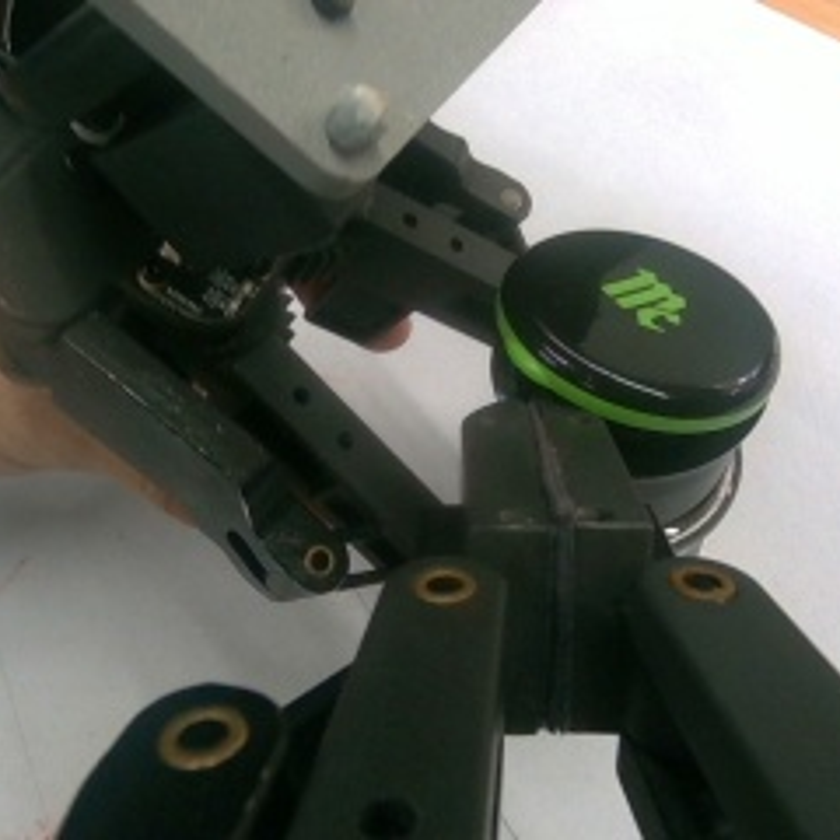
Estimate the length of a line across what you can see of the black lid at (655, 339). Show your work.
Physical size ≈ 4.0 cm
Opposite edges: (511, 267), (764, 394)
Size in the image = sqrt((764 - 511)^2 + (394 - 267)^2) = 283 px
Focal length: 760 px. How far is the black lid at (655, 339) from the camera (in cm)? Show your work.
Distance = focal length * physical size / size in the image = 760 * 4.0 / 283 = 10.7 cm
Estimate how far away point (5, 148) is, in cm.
10.3
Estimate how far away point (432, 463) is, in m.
0.23
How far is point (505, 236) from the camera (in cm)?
15.8
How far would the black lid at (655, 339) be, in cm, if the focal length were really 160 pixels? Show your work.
Distance = focal length * physical size / size in the image = 160 * 4.0 / 283 = 2.3 cm
